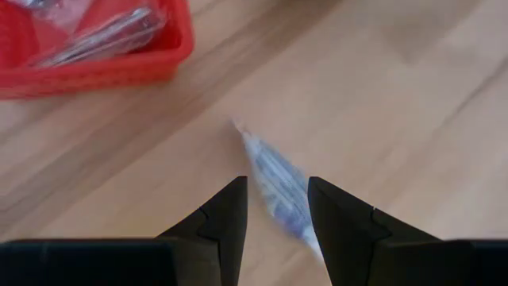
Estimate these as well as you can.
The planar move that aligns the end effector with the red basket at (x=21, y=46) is 128 mm left and 58 mm up.
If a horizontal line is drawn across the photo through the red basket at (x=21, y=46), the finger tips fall below it.
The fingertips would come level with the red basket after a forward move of 40 mm.
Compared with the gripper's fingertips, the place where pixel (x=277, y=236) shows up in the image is lower.
